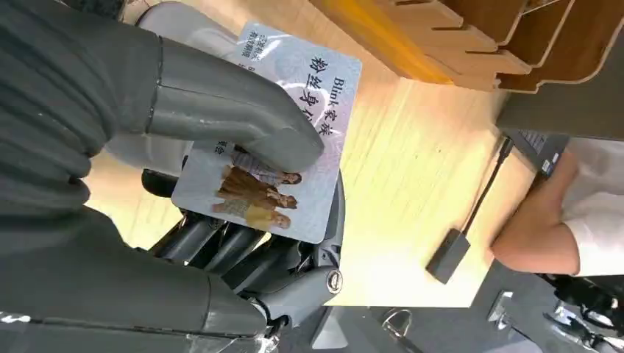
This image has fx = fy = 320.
the surface at <541, 35> to the surface at <504, 19> dist ... 37 mm
the surface at <530, 54> / the surface at <553, 62> distance ... 35 mm
the surface at <504, 19> range from camera ... 176 mm
camera-to-surface at <541, 35> distance ... 193 mm
the surface at <530, 54> camera distance ... 196 mm
